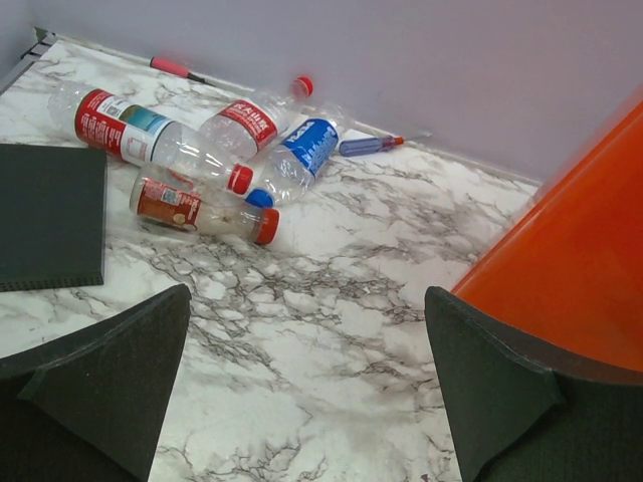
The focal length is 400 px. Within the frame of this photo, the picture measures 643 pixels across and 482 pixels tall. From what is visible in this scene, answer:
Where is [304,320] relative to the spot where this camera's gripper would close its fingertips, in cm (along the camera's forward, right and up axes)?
(26.3, -1.4, -5.9)

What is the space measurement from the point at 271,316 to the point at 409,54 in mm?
436

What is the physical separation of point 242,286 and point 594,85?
60.7cm

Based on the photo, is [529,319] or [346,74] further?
[346,74]

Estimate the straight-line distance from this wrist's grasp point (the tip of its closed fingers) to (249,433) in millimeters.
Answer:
238

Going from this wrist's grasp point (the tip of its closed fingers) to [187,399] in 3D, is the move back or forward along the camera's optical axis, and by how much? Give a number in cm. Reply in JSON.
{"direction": "forward", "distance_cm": 18.3}

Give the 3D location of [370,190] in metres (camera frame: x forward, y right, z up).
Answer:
(0.569, 0.065, 0.080)

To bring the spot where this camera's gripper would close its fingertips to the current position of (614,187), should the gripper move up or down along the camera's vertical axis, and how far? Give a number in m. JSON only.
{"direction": "up", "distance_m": 0.060}

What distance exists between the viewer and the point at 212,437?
1.055 ft

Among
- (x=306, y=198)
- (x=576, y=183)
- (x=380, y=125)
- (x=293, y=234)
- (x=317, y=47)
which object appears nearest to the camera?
(x=576, y=183)

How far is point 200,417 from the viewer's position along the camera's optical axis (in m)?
0.327

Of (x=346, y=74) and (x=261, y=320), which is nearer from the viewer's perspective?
(x=261, y=320)

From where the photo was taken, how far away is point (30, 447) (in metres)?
0.069

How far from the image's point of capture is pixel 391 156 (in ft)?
2.083

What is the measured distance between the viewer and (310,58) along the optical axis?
59.2 cm

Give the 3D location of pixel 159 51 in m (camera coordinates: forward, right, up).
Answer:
(0.594, -0.252, 0.296)

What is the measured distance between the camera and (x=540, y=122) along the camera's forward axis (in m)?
0.652

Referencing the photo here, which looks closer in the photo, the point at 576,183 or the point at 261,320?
the point at 576,183

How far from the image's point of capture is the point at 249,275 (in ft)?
1.386

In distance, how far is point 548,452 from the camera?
7.0 cm

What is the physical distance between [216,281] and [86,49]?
419mm

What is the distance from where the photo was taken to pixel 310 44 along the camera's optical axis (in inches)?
22.70

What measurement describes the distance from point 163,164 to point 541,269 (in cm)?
39.0

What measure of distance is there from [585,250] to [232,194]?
1.120 feet

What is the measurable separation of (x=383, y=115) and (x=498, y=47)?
0.194 m

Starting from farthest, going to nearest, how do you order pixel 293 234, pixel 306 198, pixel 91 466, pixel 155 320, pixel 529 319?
pixel 306 198, pixel 293 234, pixel 529 319, pixel 155 320, pixel 91 466

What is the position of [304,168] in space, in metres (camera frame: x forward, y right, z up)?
(0.504, -0.025, 0.099)
